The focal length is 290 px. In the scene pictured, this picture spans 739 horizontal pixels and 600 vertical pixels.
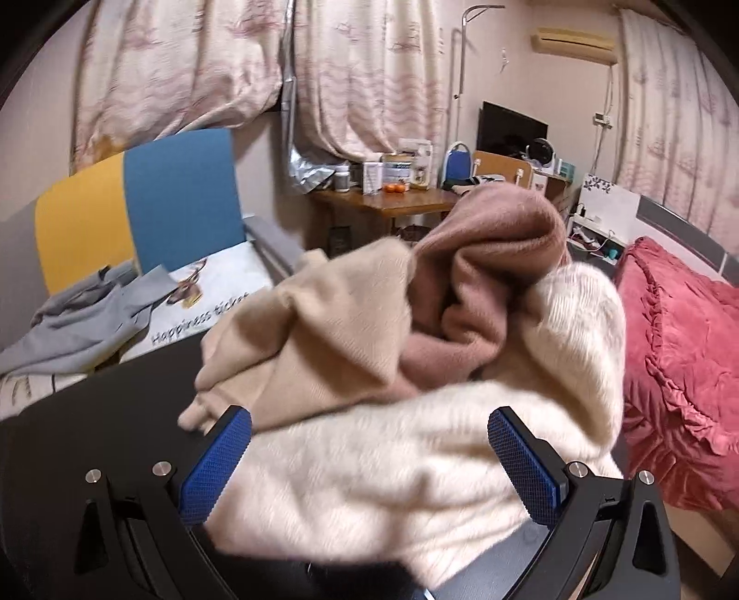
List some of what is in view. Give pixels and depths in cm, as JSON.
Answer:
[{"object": "cream knit sweater", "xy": [415, 466], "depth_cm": 14.6}, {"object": "dusty-pink garment", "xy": [489, 259], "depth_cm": 20.2}, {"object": "beige sweater", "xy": [319, 333], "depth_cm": 18.7}]

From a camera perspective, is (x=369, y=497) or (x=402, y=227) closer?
(x=369, y=497)

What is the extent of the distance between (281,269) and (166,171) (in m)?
0.538

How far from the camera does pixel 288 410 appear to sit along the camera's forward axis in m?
0.204

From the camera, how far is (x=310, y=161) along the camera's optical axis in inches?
40.73

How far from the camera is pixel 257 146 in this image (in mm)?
949

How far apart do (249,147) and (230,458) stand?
1.230 m

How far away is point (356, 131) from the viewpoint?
108.3 centimetres

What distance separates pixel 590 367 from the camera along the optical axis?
0.143 meters

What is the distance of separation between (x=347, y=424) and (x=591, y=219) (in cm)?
264.5

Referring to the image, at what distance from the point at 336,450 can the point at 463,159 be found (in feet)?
5.929

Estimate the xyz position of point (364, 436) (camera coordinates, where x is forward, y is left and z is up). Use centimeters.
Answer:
(16.1, 0.2, -6.7)

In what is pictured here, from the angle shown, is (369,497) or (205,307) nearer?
(369,497)

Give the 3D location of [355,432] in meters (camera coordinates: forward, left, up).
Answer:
(0.167, 0.008, -0.066)

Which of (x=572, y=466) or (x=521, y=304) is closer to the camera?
(x=572, y=466)

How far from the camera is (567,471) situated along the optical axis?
0.193 ft

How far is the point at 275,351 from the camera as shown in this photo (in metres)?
0.235

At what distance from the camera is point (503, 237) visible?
192 mm
